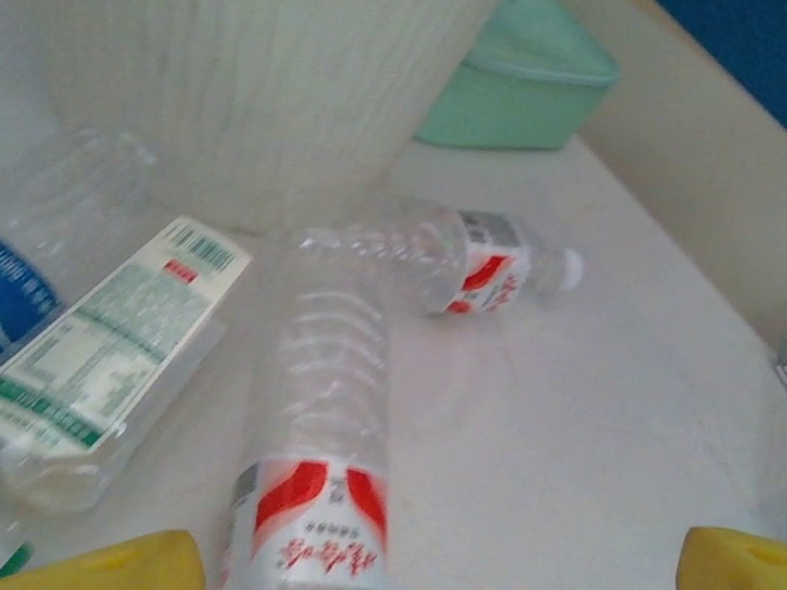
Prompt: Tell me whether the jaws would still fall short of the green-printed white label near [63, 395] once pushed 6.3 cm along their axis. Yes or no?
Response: Yes

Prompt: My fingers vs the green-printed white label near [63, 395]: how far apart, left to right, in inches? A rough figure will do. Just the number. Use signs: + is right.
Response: -5

